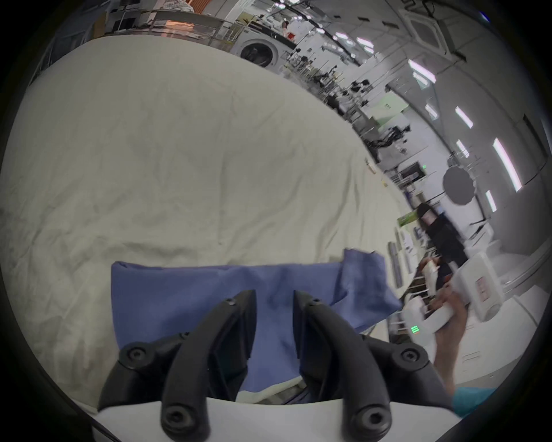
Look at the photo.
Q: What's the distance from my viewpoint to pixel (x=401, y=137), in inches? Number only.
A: 116.7
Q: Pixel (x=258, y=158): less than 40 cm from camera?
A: yes
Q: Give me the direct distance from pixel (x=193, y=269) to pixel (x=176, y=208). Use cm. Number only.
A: 6.9
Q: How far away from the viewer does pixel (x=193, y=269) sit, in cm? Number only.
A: 13.7
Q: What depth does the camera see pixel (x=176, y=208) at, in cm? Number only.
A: 15.5
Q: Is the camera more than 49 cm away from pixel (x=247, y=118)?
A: no
